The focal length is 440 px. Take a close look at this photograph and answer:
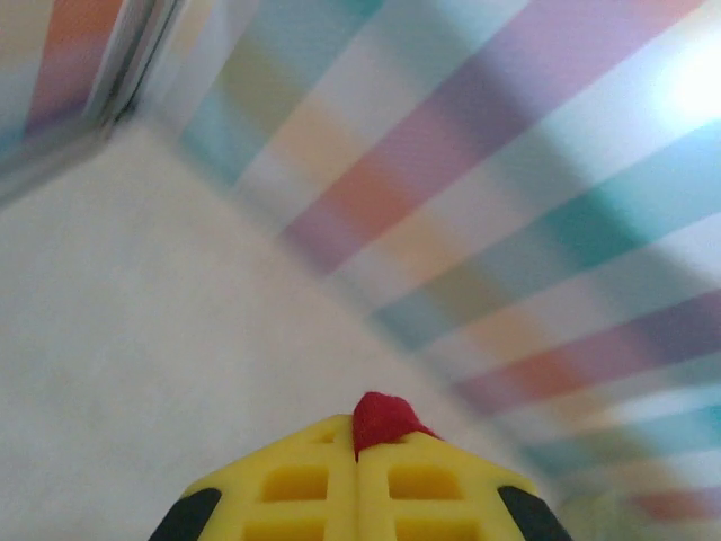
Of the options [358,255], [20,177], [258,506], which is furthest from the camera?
[358,255]

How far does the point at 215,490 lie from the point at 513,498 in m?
0.042

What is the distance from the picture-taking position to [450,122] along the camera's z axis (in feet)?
1.444

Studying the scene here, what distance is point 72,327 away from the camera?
0.376m

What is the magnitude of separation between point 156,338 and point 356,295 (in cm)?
29.2

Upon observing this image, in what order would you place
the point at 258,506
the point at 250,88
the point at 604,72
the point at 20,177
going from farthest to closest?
the point at 250,88 > the point at 20,177 > the point at 604,72 > the point at 258,506

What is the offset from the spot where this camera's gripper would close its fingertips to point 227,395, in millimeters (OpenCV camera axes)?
(-126, 86, 344)

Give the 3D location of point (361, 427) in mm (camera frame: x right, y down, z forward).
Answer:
(1, 29, 81)

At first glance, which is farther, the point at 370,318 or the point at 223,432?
the point at 370,318

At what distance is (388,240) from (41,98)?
1.330 ft

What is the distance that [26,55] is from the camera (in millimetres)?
385

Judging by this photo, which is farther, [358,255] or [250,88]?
[358,255]

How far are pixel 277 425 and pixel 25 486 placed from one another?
21.3cm

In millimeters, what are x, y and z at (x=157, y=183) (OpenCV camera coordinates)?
(-221, -100, 494)

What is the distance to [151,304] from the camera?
0.429 m

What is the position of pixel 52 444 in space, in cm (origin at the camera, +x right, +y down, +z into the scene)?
(-22.9, 13.1, 33.2)

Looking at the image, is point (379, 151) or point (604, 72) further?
point (379, 151)

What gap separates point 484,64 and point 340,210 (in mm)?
233

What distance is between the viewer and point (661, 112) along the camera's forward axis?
37.6cm

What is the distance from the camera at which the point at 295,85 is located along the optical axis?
1.532 feet

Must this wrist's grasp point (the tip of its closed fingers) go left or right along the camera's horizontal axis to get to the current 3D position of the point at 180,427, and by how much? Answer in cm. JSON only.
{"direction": "left", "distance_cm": 15.7}

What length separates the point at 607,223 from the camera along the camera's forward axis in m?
0.454

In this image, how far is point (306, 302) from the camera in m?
0.557

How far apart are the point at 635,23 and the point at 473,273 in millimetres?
293

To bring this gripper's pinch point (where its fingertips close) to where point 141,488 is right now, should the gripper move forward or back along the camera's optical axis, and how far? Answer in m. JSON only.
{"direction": "forward", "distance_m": 0.263}

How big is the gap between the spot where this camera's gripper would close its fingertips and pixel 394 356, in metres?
0.531

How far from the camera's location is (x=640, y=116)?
0.384m
